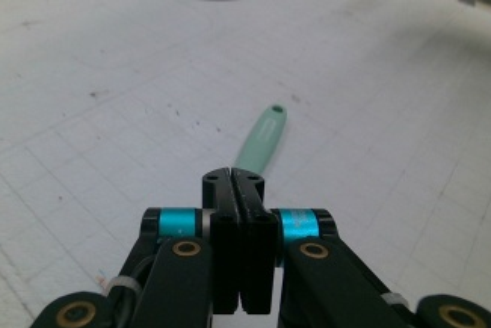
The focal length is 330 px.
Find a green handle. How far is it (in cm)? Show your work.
Pixel: (262, 139)
Edge pixels: (251, 133), (277, 146)
Apparent span = √((277 - 251)² + (146 - 133)²) = 29 px
True span ≈ 1.8 cm
Depth = focal length × true span / apparent span = 330 × 1.8 / 29 = 20.5 cm
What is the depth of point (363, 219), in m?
0.18
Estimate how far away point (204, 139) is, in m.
0.21
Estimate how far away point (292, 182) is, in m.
0.19
